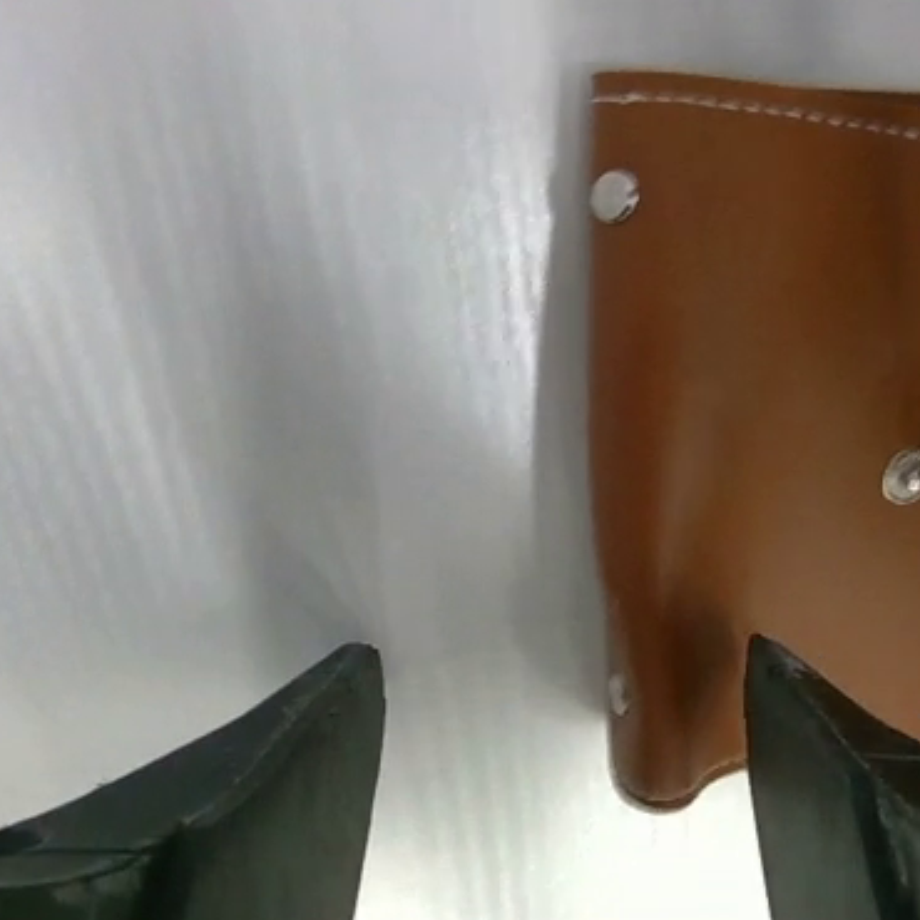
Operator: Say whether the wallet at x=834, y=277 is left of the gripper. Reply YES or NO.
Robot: NO
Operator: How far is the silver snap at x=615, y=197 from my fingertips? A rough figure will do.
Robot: roughly 3 inches
